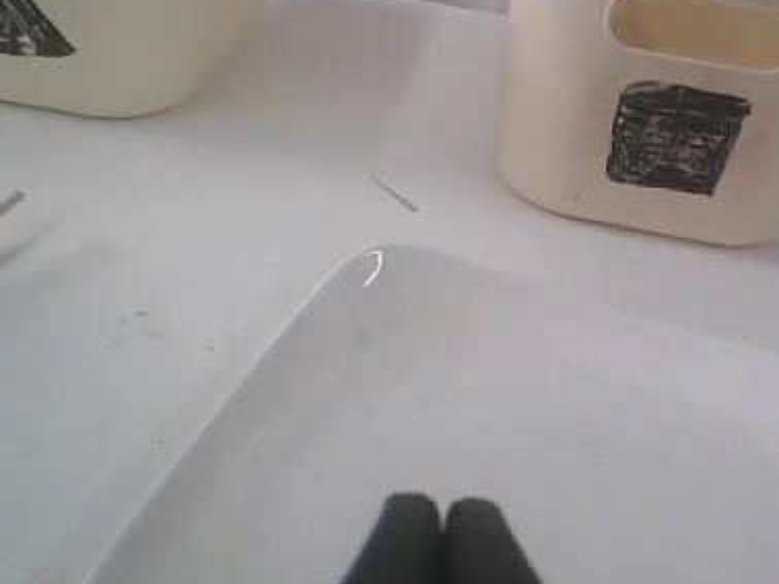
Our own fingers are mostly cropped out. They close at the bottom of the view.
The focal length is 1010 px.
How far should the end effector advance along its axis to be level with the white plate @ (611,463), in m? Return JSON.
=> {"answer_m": 0.222}
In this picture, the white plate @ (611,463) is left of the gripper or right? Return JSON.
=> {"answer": "right"}
